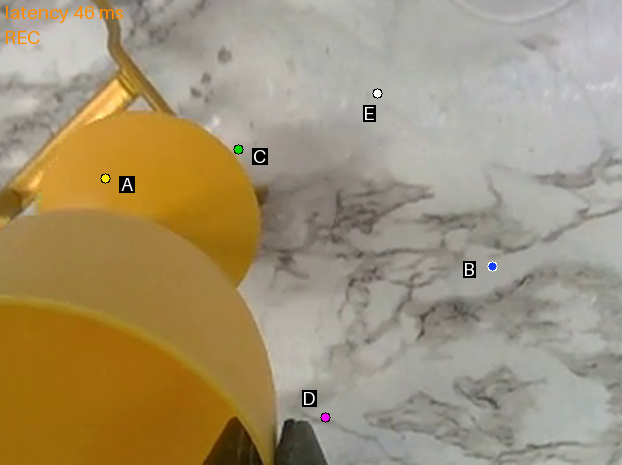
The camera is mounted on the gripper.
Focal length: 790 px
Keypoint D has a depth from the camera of 34.2 cm.
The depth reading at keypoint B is 31.7 cm.
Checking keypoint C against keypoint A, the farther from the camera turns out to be keypoint C.
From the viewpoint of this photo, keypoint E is 32.1 cm away.
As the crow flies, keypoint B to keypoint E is 8.2 cm.
